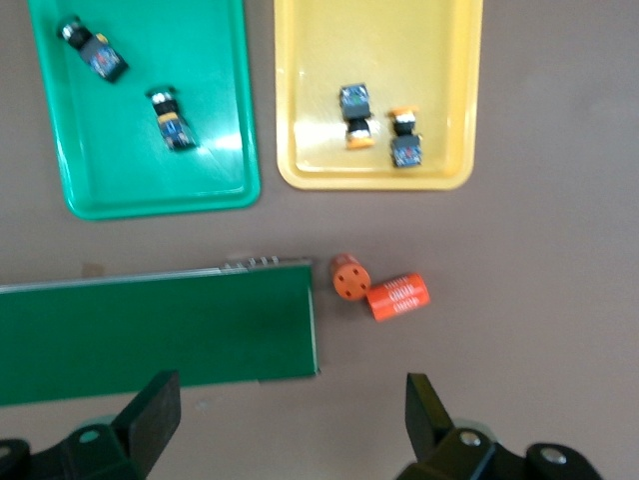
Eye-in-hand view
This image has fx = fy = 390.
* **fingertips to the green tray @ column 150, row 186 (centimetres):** 44.8
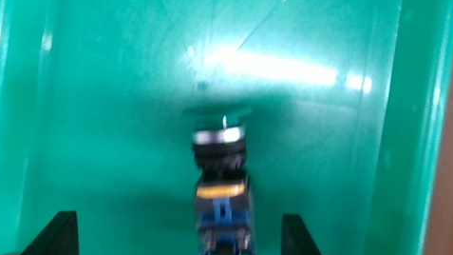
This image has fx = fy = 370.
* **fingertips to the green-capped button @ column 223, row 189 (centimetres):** 2.9
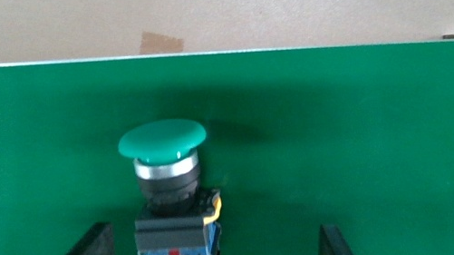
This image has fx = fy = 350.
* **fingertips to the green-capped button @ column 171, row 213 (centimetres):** 2.5
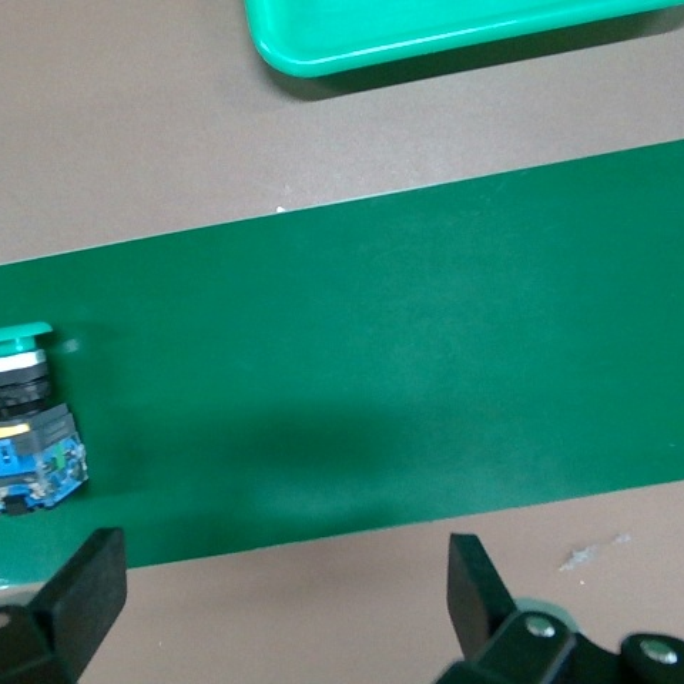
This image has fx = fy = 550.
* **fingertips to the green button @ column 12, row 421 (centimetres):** 14.1
